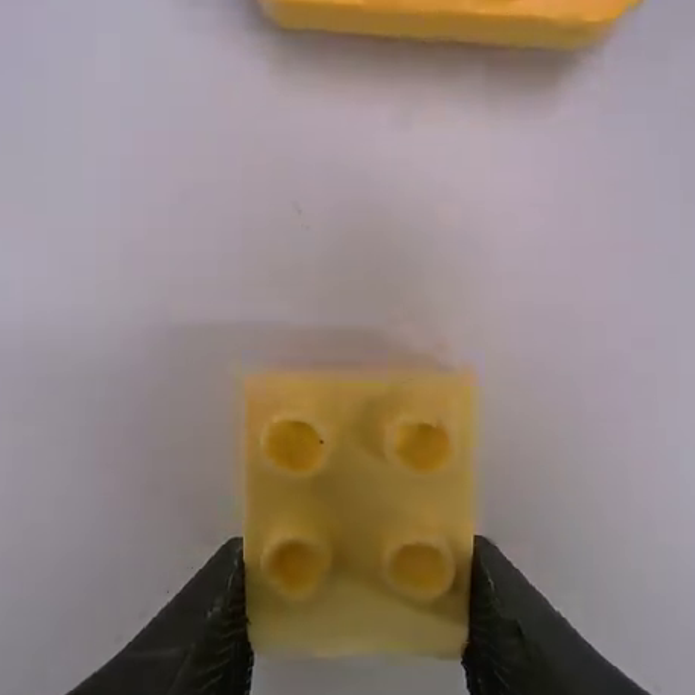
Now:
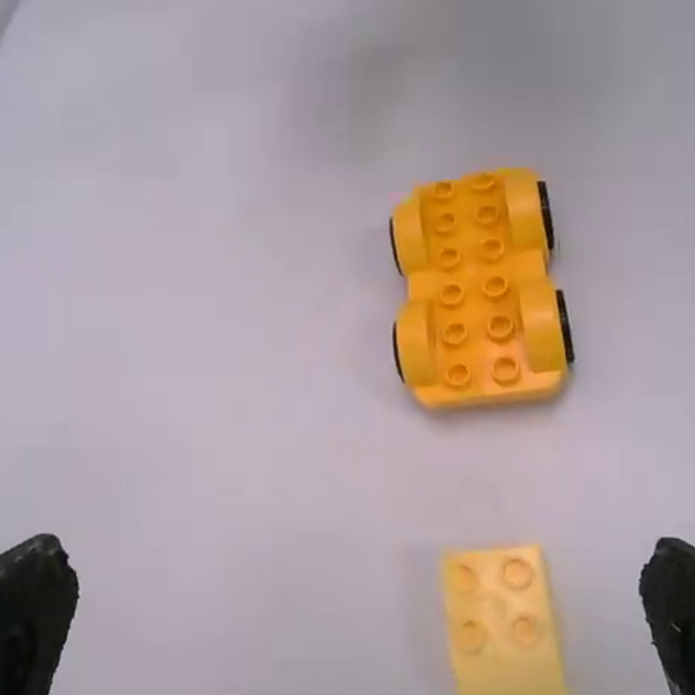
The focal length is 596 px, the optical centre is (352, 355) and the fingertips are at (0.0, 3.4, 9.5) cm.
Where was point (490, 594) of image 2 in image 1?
[350, 478]
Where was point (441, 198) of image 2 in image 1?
out of view
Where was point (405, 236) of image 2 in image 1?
out of view
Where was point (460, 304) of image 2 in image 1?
out of view
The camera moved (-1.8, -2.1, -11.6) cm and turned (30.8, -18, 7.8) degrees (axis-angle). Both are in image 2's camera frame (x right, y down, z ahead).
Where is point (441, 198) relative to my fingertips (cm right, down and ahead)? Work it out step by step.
Same point in image 1: out of view, so can't triangulate
Depth: about 23.6 cm
Right of the camera = (x - centre x) * depth / focal length = (441 - 352) * 23.6 / 596 = 3.5 cm
Down from the camera = (y - centre y) * depth / focal length = (198 - 355) * 23.6 / 596 = -6.2 cm
Offset = (right, down, depth) - fingertips = (3.5, -6.2, 23.6) - (0.0, 3.4, 9.5) = (3.5, -9.6, 14.1) cm
Would the fingertips close on that exact spot? no
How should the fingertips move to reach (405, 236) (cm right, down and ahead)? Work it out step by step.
Same point in image 1: out of view, so can't triangulate
Depth: about 22.8 cm
Right of the camera = (x - centre x) * depth / focal length = (405 - 352) * 22.8 / 596 = 2.0 cm
Down from the camera = (y - centre y) * depth / focal length = (236 - 355) * 22.8 / 596 = -4.6 cm
Offset = (right, down, depth) - fingertips = (2.0, -4.6, 22.8) - (0.0, 3.4, 9.5) = (2.0, -8.0, 13.3) cm
Would the fingertips close on that exact spot? no
